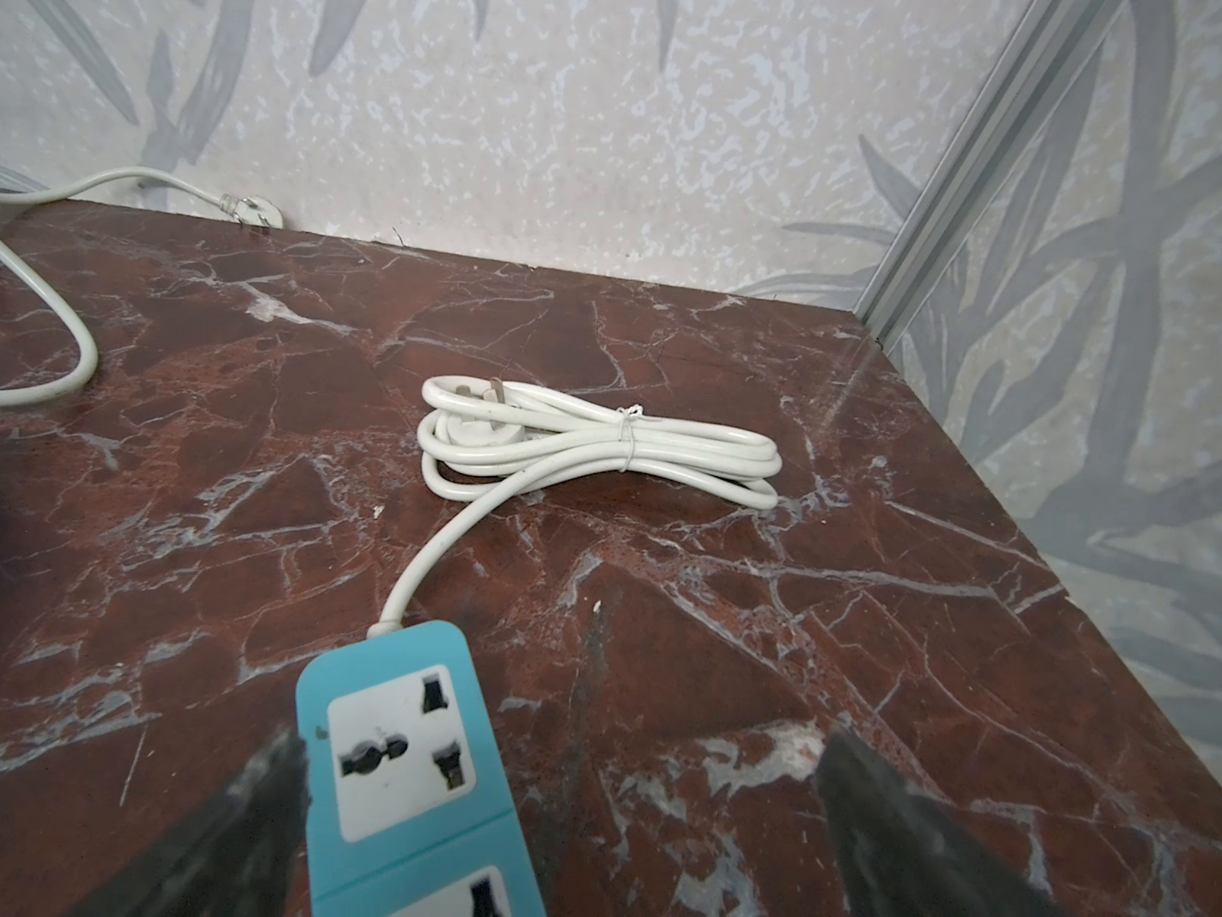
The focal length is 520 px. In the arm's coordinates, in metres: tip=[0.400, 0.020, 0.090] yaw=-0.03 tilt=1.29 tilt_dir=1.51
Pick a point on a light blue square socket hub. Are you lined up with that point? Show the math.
Light blue square socket hub: pixel (375, 873)
Spot straight below the gripper: (524, 840)
Offset right in the picture ≈ -0.036 m
Offset up in the picture ≈ -0.007 m
Picture right, in the arm's axes = (cos(yaw), sin(yaw)) = (cos(-0.03), sin(-0.03)) = (1.000, -0.030)
Picture up, in the arm's axes = (-sin(yaw), cos(yaw)) = (0.030, 1.000)
Move = offset right * picture right + offset up * picture up = -0.036 * (1.000, -0.030) + (-0.007) * (0.030, 1.000) = (-0.036, -0.006) m
New position = tip + move = (0.400, 0.020) + (-0.036, -0.006) = (0.364, 0.014) m
Length of the move = sqrt((-0.036)^2 + (-0.006)^2) = 0.036 m
Lined up (within 0.02 m)? 0.036 >= 0.02, so no
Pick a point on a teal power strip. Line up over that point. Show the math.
Teal power strip: pixel (416, 842)
Spot straight below the gripper: (524, 840)
Offset right in the picture ≈ -0.027 m
Offset up in the picture ≈ -0.001 m
Picture right, in the arm's axes = (cos(yaw), sin(yaw)) = (cos(-0.03), sin(-0.03)) = (1.000, -0.030)
Picture up, in the arm's axes = (-sin(yaw), cos(yaw)) = (0.030, 1.000)
Move = offset right * picture right + offset up * picture up = -0.027 * (1.000, -0.030) + (-0.001) * (0.030, 1.000) = (-0.027, 0.000) m
New position = tip + move = (0.400, 0.020) + (-0.027, 0.000) = (0.373, 0.020) m
Length of the move = sqrt((-0.027)^2 + 0.000^2) = 0.027 m
Lined up before moving (within 0.02 m)? 0.027 >= 0.02, so no
